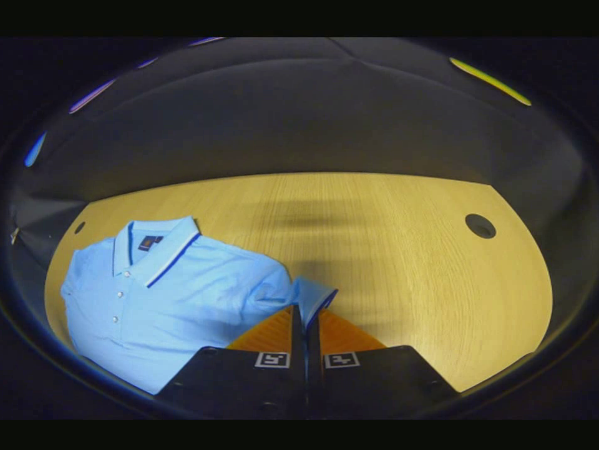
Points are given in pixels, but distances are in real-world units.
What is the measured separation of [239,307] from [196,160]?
28.8 centimetres

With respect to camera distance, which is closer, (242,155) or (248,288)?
(248,288)

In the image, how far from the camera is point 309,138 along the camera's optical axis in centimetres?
27.0

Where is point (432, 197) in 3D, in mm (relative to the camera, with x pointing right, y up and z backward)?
(220, 53, -276)

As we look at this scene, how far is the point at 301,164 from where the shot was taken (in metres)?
0.326

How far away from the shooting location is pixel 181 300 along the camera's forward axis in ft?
0.577

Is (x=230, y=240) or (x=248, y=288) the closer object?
(x=248, y=288)

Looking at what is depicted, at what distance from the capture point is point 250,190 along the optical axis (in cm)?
31.6

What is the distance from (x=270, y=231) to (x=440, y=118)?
0.310m

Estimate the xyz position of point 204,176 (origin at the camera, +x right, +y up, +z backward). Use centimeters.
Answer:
(-18.6, 10.8, -34.7)

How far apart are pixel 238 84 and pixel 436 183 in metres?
0.371

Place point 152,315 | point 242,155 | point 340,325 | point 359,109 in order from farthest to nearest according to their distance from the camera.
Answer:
point 242,155 > point 359,109 > point 152,315 > point 340,325

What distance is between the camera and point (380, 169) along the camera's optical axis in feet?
1.052

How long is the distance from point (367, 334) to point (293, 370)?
53mm

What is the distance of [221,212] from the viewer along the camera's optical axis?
284 millimetres

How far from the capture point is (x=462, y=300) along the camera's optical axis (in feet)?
0.490

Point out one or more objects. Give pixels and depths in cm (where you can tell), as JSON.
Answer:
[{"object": "sleeve cuff", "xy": [312, 297]}, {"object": "light wooden table", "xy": [402, 250], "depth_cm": 21.2}, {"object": "light blue polo shirt", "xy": [177, 294], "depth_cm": 18.1}]

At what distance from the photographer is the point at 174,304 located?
0.564ft
